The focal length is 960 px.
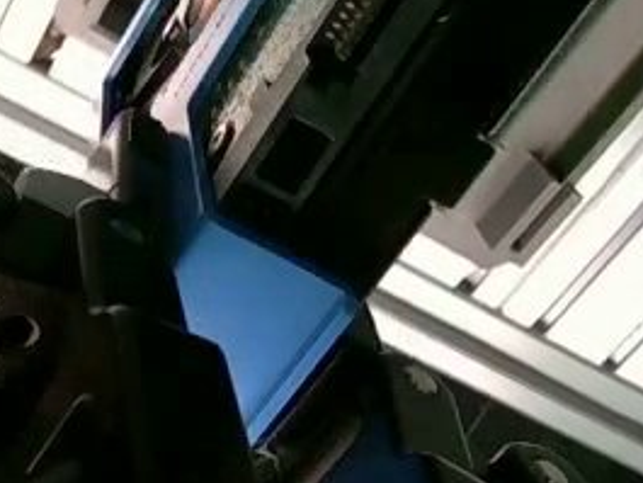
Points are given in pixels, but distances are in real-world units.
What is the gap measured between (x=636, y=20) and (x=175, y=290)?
0.966ft

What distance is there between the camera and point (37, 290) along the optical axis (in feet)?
0.35

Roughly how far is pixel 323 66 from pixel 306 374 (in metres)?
0.04

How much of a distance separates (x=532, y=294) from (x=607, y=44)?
0.360 feet

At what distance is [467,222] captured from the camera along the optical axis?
39.2cm

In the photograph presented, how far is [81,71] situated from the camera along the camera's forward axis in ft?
1.17

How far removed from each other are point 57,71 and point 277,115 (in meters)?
0.25

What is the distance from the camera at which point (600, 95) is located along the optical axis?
37.7 cm

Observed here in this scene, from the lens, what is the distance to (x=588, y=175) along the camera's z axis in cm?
40.4

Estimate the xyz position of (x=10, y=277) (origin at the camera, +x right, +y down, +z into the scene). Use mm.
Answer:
(-35, 4, 104)

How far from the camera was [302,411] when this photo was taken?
135 mm

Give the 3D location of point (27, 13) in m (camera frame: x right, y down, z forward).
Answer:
(-0.107, -0.084, 0.342)

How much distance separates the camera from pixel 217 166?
0.445 ft

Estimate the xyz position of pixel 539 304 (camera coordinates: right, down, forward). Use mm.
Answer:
(90, 27, 428)

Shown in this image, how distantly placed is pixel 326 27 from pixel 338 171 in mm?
18

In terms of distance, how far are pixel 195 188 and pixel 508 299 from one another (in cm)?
31.3

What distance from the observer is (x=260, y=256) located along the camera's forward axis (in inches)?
4.87

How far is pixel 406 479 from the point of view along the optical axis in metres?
0.11
